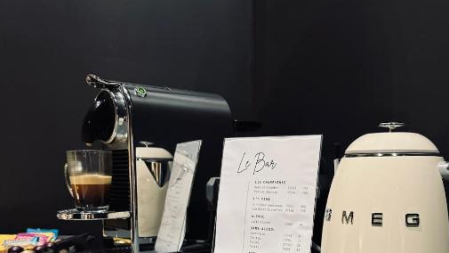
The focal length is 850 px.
### Is the breadth of the espresso glass cup seen at (89,178) smaller than 10 centimetres?
1: No
2: Yes
2

### How much distance separates the camera from the espresso glass cup seen at (89,178)?
1: 122.9 centimetres
2: 67.9 centimetres
3: 403.1 centimetres
4: 222.6 centimetres
1

### For this image, determine the depth of the white menu card seen at (267,210).
1: 71.3 centimetres
2: 120.4 centimetres
2

